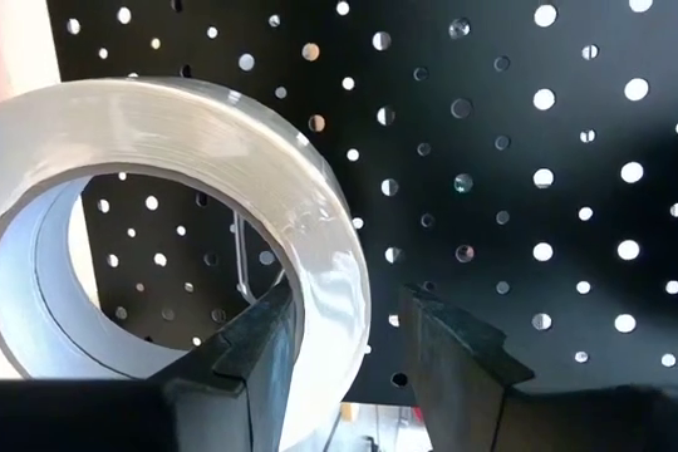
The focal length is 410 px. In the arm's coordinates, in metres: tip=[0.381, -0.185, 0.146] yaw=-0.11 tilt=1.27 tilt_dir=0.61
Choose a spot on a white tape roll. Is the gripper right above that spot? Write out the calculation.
White tape roll: pixel (10, 320)
Going straight down, the gripper lands at: (352, 296)
Error right in the image ~ -0.032 m
Error up in the image ~ -0.007 m
Image right, in the arm's axes = (cos(yaw), sin(yaw)) = (cos(-0.11), sin(-0.11)) = (0.994, -0.110)
Image up, in the arm's axes = (-sin(yaw), cos(yaw)) = (0.110, 0.994)
Move = error right * image right + error up * image up = -0.032 * (0.994, -0.110) + (-0.007) * (0.110, 0.994) = (-0.033, -0.003) m
Goal = tip + move = (0.381, -0.185) + (-0.033, -0.003) = (0.348, -0.188) m
Length of the move = sqrt((-0.033)**2 + (-0.003)**2) = 0.033 m
Lined up (within 0.02 m)? 0.033 >= 0.02, so no
